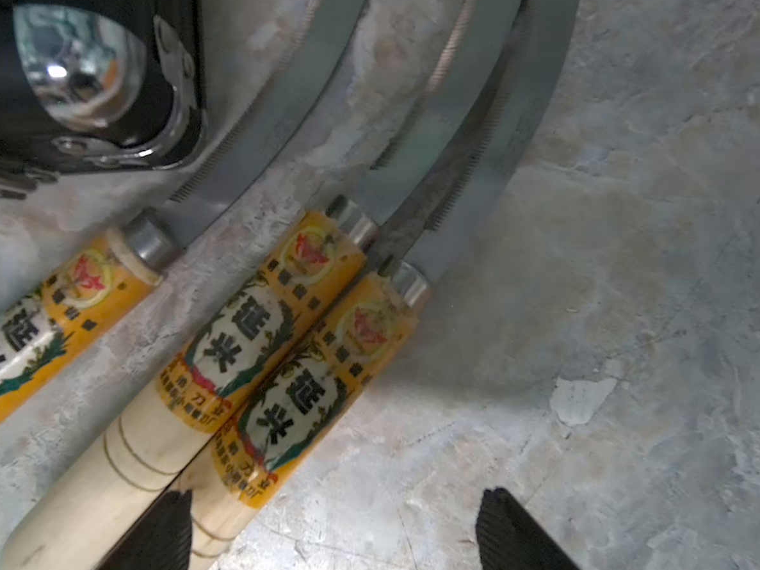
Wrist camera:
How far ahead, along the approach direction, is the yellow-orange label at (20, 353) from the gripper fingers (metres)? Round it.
0.03 metres
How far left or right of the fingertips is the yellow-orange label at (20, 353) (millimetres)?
Left by 85 millimetres
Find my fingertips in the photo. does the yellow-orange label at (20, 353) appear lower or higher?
Higher
